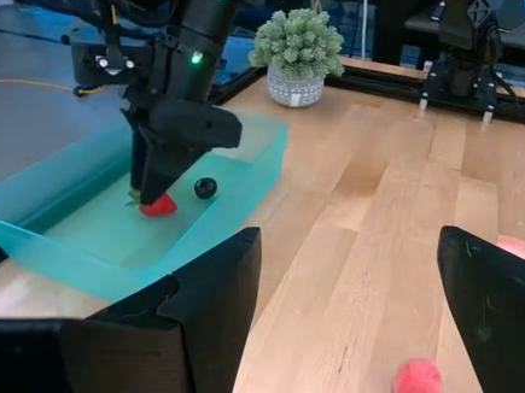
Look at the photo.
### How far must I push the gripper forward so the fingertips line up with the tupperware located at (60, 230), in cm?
24.6 centimetres

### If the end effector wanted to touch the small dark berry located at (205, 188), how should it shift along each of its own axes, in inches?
left: 5.2 inches, then down: 3.9 inches, then forward: 11.9 inches

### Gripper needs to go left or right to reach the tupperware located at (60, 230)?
left

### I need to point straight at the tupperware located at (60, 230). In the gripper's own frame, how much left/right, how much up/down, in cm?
left: 26.4 centimetres, then down: 12.3 centimetres

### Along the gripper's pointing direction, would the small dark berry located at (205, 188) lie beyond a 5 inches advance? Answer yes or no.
yes

